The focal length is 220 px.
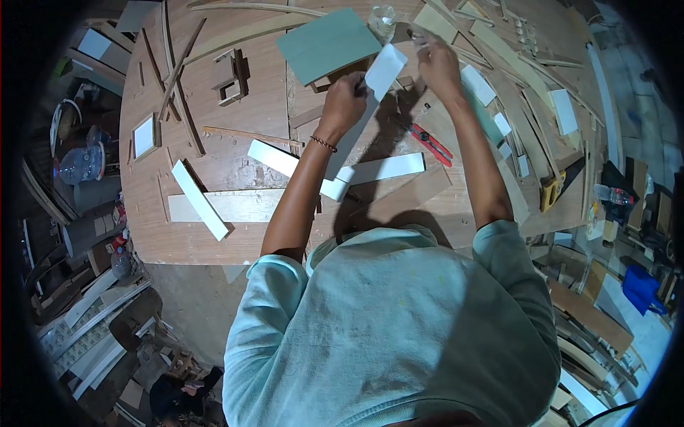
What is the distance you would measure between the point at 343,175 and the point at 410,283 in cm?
31.3

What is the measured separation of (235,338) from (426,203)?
19.38 inches

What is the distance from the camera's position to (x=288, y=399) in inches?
5.46

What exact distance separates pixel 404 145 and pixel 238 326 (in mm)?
478

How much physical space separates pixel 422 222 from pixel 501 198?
26.6cm

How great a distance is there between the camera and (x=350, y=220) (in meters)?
0.516

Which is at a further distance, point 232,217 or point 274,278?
point 232,217

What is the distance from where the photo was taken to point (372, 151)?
19.32 inches

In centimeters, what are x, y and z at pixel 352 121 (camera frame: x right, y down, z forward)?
(-0.2, -13.5, 27.8)

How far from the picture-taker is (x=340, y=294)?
240 millimetres

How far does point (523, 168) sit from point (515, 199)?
0.347 feet

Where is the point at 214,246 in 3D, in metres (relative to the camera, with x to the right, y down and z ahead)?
(-0.409, 0.075, 0.547)

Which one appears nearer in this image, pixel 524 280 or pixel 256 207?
pixel 524 280

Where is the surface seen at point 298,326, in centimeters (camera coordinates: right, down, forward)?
(-5.5, 10.6, 19.7)

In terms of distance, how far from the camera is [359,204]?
20.18 inches

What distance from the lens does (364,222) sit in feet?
1.698

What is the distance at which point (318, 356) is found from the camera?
177mm

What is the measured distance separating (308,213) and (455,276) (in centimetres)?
21.8

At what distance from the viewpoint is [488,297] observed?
7.80 inches

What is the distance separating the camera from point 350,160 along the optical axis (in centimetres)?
49.1
